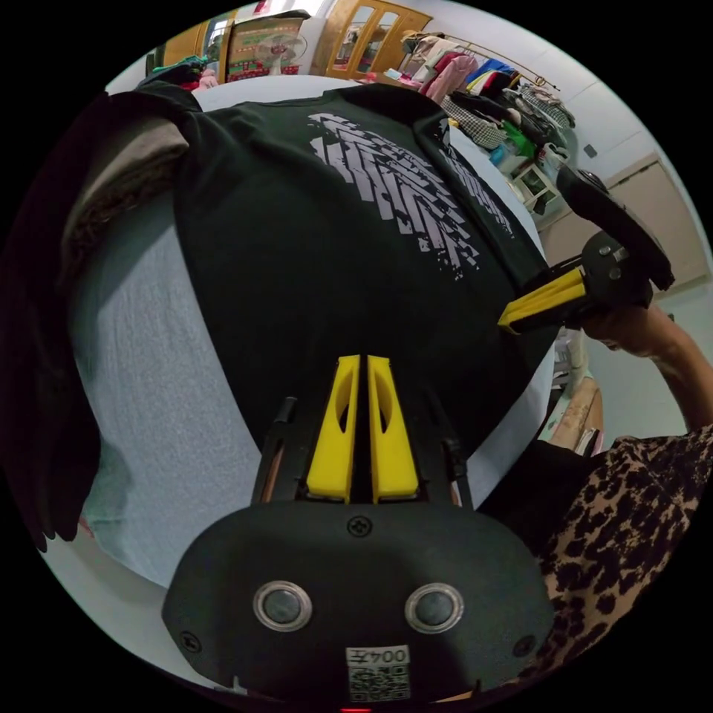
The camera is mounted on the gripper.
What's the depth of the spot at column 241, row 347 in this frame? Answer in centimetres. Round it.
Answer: 14 centimetres
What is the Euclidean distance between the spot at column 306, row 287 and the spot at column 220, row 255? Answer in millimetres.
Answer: 85 millimetres
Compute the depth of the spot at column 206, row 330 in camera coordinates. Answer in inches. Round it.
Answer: 5 inches
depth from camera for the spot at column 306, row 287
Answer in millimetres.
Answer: 164 millimetres
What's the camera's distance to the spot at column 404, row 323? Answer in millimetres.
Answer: 184 millimetres
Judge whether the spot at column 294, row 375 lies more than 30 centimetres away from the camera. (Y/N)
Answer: N
